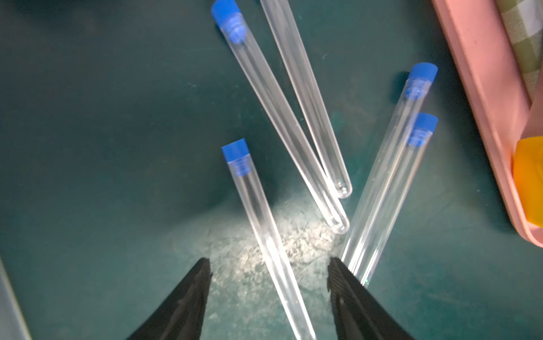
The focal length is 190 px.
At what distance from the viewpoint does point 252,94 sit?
4.86 inches

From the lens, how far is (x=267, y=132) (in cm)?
12.7

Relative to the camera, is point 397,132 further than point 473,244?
No

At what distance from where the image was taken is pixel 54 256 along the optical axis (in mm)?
116

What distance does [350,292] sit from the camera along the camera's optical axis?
71 mm

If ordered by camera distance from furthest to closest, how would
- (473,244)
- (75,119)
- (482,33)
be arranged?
1. (473,244)
2. (482,33)
3. (75,119)

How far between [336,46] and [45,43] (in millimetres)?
172

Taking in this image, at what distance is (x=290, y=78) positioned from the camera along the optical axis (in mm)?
126

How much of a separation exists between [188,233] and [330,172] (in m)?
0.104

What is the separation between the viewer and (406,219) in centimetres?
14.7

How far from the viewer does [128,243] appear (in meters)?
0.121

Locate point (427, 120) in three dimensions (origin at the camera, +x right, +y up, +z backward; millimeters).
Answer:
(109, 30, -131)

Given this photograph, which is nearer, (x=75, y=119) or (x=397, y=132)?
(x=75, y=119)

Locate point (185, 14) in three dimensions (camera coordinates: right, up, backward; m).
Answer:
(-0.050, 0.086, -0.114)

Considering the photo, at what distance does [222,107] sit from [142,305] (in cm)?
13.3

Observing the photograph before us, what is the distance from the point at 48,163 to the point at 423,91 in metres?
0.243

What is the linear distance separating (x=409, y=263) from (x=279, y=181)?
12.4cm

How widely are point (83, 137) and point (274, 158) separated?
116 mm

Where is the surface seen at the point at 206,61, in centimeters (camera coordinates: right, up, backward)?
(-3.9, 6.1, -11.8)

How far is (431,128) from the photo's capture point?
5.20 inches

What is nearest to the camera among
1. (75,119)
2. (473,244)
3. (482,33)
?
(75,119)

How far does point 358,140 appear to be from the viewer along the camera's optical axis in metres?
0.136

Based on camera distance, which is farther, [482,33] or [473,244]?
[473,244]
